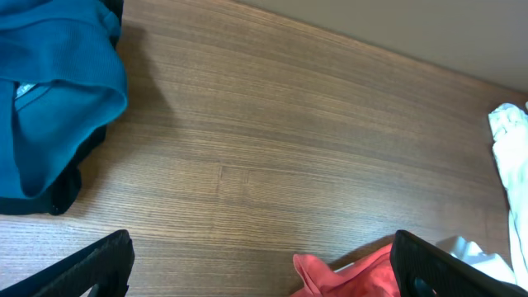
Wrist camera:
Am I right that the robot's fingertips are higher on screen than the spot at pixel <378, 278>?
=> yes
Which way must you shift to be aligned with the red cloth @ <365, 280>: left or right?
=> right
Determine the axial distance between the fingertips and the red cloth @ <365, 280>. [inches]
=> 6.4 in
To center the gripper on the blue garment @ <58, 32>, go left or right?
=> left
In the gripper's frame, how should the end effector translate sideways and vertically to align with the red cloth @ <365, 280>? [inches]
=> right by 5.1 in, then down by 9.0 in
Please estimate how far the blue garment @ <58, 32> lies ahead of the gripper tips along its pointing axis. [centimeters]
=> 19.2 cm
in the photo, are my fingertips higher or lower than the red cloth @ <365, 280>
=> higher
